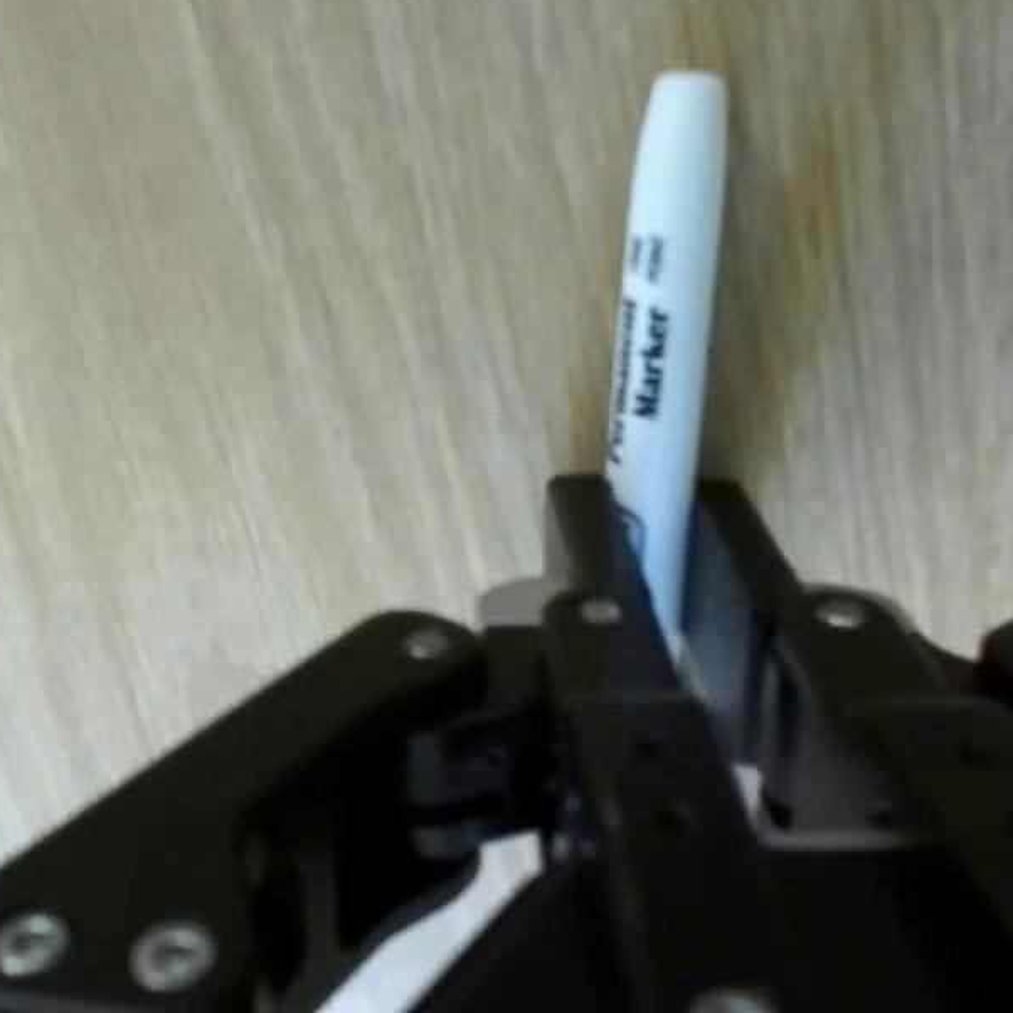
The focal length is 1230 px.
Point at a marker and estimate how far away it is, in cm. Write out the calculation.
Position in the image: (667, 347)
Endpoints: (616, 358), (707, 366)
Span in pixels = sqrt((707 - 616)^2 + (366 - 358)^2) = 91 px
Real span: about 1.1 cm
Distance from the camera = focal length * real span / span in pixels = 1230 * 1.1 / 91 = 14.9 cm
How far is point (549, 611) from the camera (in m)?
0.129
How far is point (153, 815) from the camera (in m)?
0.095
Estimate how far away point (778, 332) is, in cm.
16.6
